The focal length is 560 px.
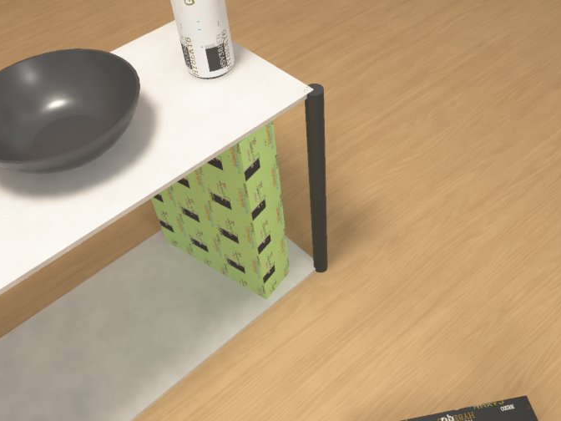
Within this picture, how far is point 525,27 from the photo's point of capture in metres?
1.188

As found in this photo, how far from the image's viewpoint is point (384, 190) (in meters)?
0.916

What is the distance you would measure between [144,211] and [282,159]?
250 mm

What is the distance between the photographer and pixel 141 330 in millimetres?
776

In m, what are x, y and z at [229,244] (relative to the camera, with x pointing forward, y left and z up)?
(0.743, 0.067, -0.044)

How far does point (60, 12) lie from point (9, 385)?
0.963m

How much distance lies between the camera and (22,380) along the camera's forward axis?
0.741m

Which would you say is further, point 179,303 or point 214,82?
point 179,303

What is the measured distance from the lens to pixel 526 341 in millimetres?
727

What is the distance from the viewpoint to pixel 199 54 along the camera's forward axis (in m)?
0.585

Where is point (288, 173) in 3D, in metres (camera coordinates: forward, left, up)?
(0.959, -0.014, 0.063)

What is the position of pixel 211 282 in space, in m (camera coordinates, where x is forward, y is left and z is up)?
(0.818, 0.099, -0.104)

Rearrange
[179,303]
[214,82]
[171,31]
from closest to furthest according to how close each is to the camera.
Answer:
[214,82] < [171,31] < [179,303]

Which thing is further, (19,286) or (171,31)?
(19,286)

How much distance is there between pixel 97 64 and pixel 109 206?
0.553 ft

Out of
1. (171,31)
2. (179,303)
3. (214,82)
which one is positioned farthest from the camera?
(179,303)

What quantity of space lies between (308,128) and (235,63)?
110mm

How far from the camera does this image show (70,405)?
713 mm

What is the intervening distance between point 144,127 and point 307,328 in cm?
35.7

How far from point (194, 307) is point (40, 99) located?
1.148 feet

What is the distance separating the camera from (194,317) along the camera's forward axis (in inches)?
30.82

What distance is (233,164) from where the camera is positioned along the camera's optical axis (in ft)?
1.979
